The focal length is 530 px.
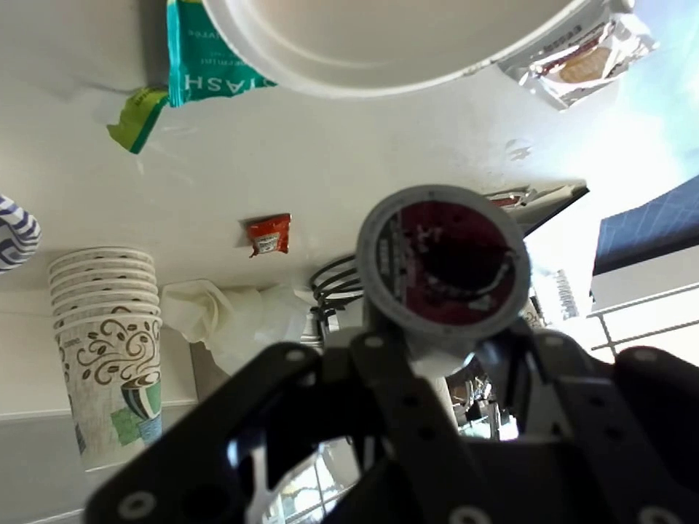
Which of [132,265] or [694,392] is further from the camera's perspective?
[132,265]

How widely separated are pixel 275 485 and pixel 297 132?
0.27 metres

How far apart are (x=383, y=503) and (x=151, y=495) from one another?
35mm

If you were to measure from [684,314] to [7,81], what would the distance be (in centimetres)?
417.7

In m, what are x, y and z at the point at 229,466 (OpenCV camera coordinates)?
(-0.020, 0.034, 0.088)

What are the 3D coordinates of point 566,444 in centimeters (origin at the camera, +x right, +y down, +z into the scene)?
(3.7, 3.2, 9.3)

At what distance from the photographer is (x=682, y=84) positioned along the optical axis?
0.42 meters

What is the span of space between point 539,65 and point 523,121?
0.282ft

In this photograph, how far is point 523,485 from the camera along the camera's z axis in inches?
3.39

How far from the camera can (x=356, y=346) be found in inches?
4.89

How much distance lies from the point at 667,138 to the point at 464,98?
272mm

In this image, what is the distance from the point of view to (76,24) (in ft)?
0.74

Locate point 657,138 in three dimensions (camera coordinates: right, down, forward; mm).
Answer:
(287, -115, 508)

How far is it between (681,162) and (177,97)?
54.5 centimetres

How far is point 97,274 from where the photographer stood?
43.3 cm

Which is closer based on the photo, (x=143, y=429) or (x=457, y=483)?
(x=457, y=483)

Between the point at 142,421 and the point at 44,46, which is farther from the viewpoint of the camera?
the point at 142,421

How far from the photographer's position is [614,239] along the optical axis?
331.1cm

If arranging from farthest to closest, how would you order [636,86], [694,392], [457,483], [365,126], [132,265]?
1. [132,265]
2. [636,86]
3. [365,126]
4. [694,392]
5. [457,483]

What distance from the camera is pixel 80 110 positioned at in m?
0.28

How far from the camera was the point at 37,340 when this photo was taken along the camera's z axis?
1.781 feet

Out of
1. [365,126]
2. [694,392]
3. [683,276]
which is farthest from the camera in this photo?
[683,276]

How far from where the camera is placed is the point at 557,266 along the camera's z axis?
0.82m
